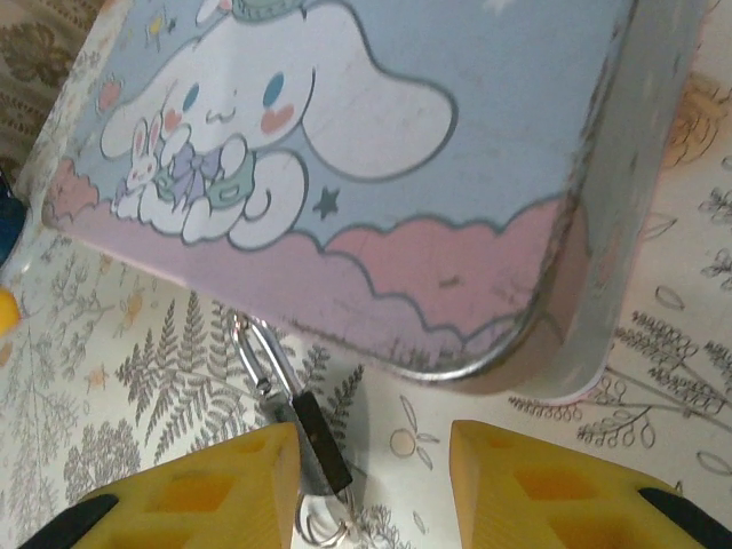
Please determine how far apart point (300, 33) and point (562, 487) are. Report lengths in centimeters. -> 10
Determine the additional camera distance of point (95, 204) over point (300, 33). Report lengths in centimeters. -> 3
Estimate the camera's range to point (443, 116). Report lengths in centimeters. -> 7
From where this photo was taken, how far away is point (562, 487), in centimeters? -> 7
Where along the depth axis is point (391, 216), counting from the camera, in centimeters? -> 7
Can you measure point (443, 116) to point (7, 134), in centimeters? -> 62
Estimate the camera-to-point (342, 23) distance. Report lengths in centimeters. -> 9
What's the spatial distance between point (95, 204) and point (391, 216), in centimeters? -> 10
